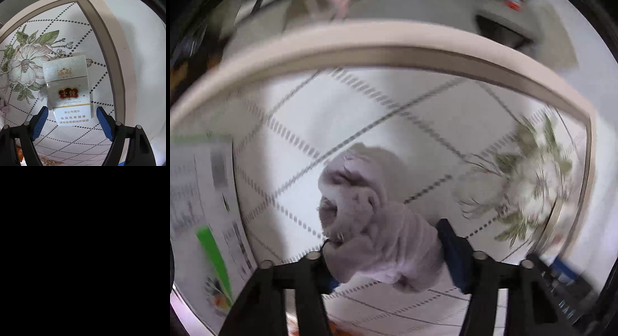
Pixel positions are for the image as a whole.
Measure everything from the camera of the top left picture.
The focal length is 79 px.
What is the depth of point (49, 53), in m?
0.146
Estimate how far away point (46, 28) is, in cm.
13.1
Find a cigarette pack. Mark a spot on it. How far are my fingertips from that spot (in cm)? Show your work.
Where the fingertips would meet: pixel (72, 108), depth ≈ 12.9 cm
Cigarette pack: pixel (70, 89), depth ≈ 14.7 cm
Forward = object depth - fingertip depth = 14.7 - 12.9 = 1.8 cm
Right of the fingertips ≈ -0.5 cm
Down from the fingertips ≈ -3.1 cm
Distance = √(forward² + right² + down²) = √(1.8² + (-0.5)² + (-3.1)²) = 3.6 cm
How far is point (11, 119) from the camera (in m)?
0.202
